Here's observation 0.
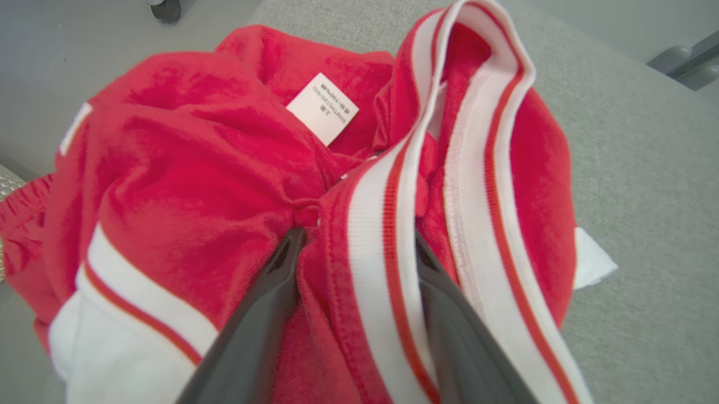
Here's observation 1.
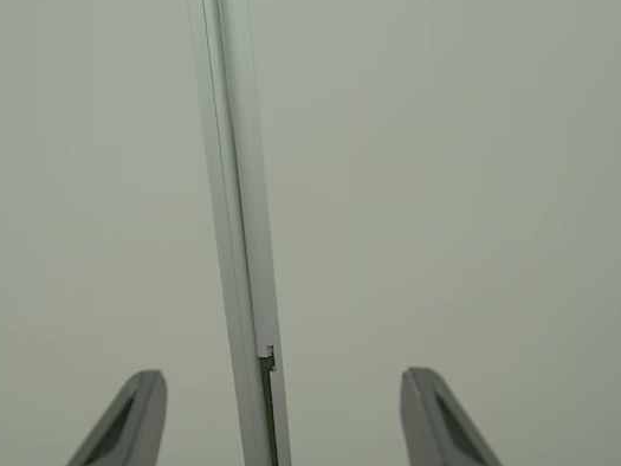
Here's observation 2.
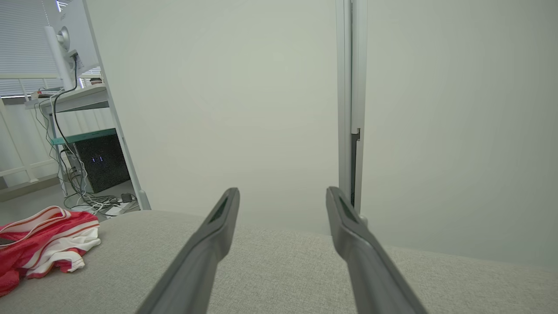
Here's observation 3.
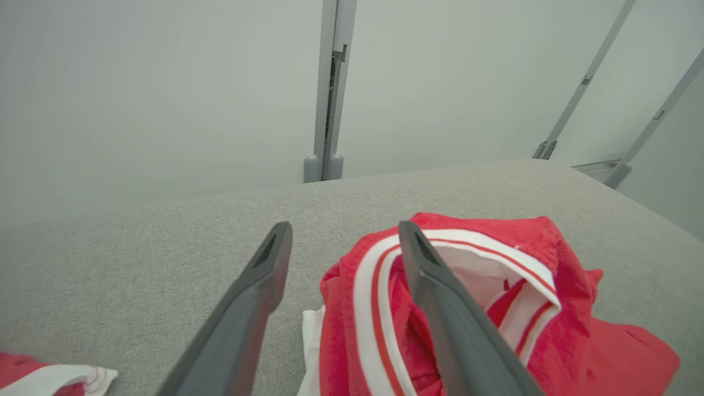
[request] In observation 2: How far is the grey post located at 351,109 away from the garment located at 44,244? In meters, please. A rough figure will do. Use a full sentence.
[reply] The segment joining the grey post located at 351,109 and the garment located at 44,244 has a length of 0.67 m.
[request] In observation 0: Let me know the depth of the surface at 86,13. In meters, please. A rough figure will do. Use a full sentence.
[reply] The distance from the camera to the surface at 86,13 is 0.54 m.
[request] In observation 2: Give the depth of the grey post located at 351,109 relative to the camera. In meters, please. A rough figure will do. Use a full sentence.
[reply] By my estimate, the grey post located at 351,109 is 0.56 m from the camera.
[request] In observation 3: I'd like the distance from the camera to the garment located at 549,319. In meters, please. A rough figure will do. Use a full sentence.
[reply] Along the camera's viewing axis, the garment located at 549,319 is 0.16 m out.
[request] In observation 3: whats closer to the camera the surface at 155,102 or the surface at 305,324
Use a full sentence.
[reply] Of the surface at 155,102 and the surface at 305,324, the camera is closer to the surface at 305,324.
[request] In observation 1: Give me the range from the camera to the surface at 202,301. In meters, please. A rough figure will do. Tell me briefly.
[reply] The depth of the surface at 202,301 is 0.73 m.
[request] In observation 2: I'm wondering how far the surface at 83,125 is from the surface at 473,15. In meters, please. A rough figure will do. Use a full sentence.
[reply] The straight-line distance between the surface at 473,15 and the surface at 83,125 is 3.47 m.
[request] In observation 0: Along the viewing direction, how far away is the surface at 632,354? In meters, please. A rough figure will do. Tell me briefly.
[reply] The depth of the surface at 632,354 is 0.15 m.
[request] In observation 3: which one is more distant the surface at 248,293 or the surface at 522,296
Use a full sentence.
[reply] Measured from the camera, the farther of the surface at 248,293 and the surface at 522,296 is the surface at 522,296.
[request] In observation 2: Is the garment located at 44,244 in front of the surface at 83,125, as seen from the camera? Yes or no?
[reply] yes
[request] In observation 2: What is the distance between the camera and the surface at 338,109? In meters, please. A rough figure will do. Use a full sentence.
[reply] Seen from the camera, the surface at 338,109 lies at a depth of 0.57 m.
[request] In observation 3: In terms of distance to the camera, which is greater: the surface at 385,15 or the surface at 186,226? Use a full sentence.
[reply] Between the surface at 385,15 and the surface at 186,226, the more distant from the lens is the surface at 385,15.
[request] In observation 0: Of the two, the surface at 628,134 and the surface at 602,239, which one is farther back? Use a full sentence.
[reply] Between the surface at 628,134 and the surface at 602,239, the object deeper in the scene is the surface at 628,134.
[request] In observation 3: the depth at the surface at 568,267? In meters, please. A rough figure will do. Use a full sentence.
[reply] From the lens, the surface at 568,267 is about 0.18 m away.
